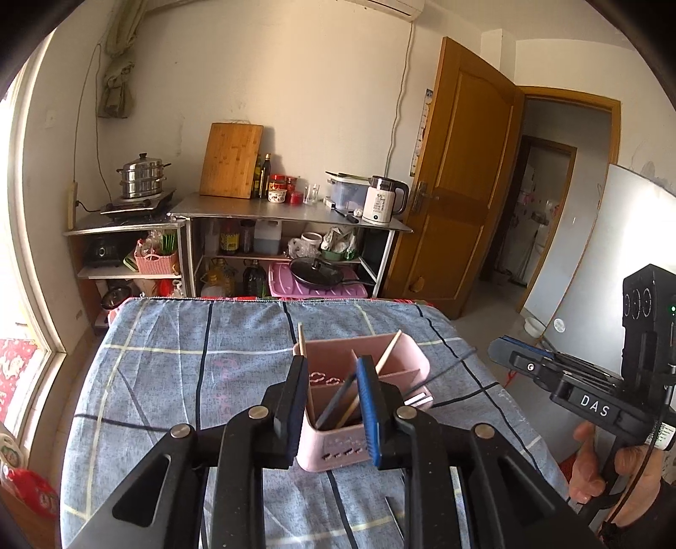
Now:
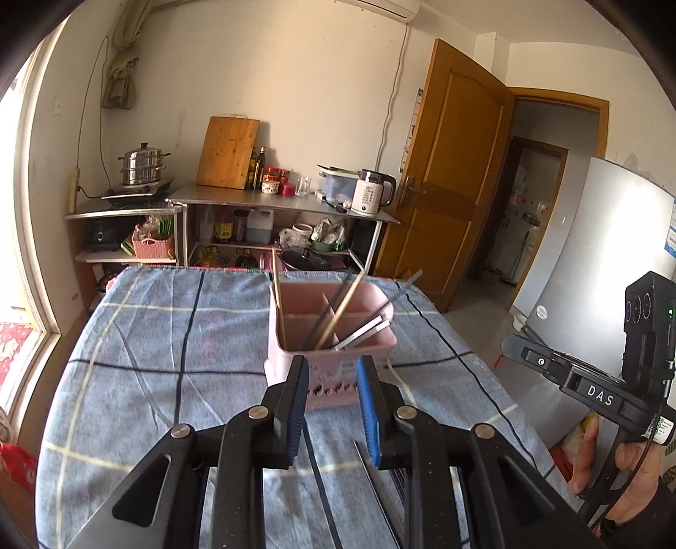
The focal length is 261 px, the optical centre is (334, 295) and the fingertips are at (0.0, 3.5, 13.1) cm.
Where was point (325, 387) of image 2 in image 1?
[355, 448]
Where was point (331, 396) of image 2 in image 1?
[361, 453]
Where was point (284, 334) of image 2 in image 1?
[312, 405]
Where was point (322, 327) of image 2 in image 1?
[349, 395]
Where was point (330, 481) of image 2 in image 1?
[363, 539]
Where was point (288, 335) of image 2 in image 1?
[316, 404]
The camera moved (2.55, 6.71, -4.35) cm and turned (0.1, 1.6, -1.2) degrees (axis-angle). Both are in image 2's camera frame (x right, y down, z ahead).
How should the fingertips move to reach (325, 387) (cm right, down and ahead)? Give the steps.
Match in image 1: (355, 448)
Lens distortion: too large to triangulate
Depth by eye ≈ 31.5 cm
Right of the camera ≈ -1.2 cm
Down from the camera ≈ 11.6 cm
Offset = (right, down, depth) - fingertips = (-1.2, 11.6, 31.5) - (0.0, 3.5, 13.1) = (-1.2, 8.1, 18.4) cm
Is that point where the fingertips would close? no
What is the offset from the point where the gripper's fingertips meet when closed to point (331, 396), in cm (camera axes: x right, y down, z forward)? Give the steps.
Match in image 1: (361, 453)
Lens distortion: too large to triangulate
Depth by eye ≈ 32.8 cm
Right of the camera ≈ -0.5 cm
Down from the camera ≈ 13.4 cm
Offset = (right, down, depth) - fingertips = (-0.5, 13.4, 32.8) - (0.0, 3.5, 13.1) = (-0.5, 9.9, 19.7) cm
Is that point where the fingertips would close? no
